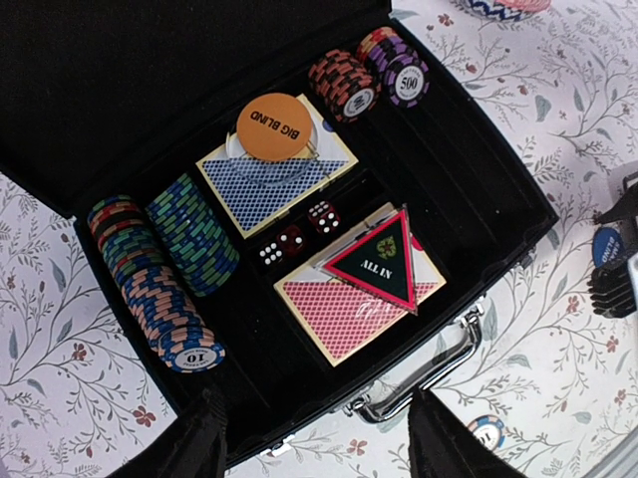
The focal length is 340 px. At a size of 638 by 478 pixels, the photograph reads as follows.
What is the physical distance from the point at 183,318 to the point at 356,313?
0.346ft

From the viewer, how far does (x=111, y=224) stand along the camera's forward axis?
0.633 feet

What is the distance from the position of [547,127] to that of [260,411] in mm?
334

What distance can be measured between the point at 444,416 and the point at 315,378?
141mm

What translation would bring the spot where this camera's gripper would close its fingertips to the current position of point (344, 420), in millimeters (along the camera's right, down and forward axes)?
(20, 82, 124)

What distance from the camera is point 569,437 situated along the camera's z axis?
0.694 ft

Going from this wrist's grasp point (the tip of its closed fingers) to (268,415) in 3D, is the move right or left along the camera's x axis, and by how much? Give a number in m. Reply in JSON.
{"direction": "left", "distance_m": 0.031}

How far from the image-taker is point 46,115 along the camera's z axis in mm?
150

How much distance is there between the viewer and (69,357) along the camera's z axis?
22.1cm

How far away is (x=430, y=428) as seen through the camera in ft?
0.245

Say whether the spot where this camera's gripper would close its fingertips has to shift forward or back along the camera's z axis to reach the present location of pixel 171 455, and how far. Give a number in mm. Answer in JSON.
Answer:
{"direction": "back", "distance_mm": 36}

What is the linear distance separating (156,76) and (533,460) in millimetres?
417

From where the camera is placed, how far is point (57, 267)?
0.232 meters

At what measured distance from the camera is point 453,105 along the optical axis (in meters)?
0.231

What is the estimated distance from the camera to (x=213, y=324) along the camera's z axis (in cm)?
20.7

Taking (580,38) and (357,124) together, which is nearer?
(357,124)

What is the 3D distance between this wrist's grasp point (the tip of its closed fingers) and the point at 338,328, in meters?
0.110

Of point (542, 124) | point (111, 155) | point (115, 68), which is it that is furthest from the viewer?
point (542, 124)

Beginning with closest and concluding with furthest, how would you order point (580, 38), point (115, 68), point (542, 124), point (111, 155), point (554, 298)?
point (115, 68) < point (111, 155) < point (554, 298) < point (542, 124) < point (580, 38)

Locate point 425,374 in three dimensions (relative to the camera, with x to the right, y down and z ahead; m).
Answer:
(0.077, 0.099, 0.217)

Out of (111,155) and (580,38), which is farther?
(580,38)

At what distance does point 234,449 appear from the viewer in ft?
0.592

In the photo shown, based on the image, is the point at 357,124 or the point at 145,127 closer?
the point at 145,127

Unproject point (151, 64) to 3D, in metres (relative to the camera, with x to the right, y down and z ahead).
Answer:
(-0.101, -0.104, 0.173)

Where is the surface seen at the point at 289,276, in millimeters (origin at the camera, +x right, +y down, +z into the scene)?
(-16, 26, 208)

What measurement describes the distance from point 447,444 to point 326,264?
0.457 feet

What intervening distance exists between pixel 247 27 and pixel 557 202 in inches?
11.06
